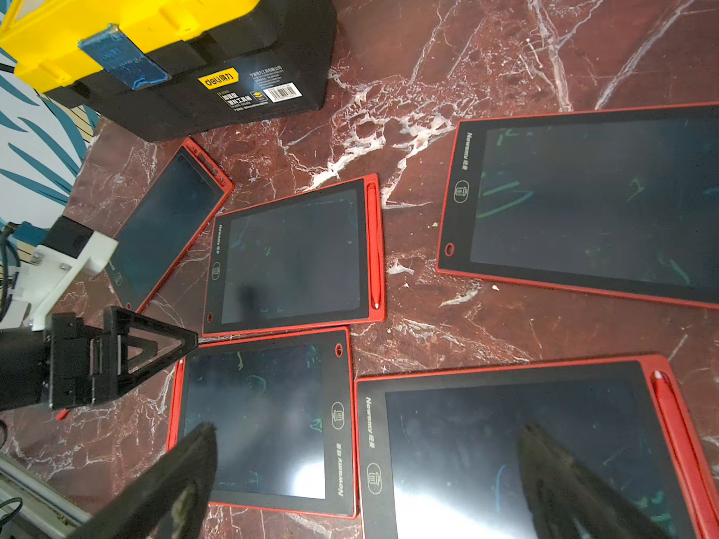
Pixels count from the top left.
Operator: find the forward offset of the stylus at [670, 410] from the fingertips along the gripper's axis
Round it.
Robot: 7 cm.
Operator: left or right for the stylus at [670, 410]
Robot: Confirmed: right.
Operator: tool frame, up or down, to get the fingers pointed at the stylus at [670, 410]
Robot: Go down.
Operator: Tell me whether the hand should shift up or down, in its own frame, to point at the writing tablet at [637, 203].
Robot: Move the gripper up.
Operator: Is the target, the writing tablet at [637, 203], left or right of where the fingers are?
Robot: Easy: right.
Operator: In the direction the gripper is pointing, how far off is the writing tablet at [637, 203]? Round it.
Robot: Something like 16 cm.
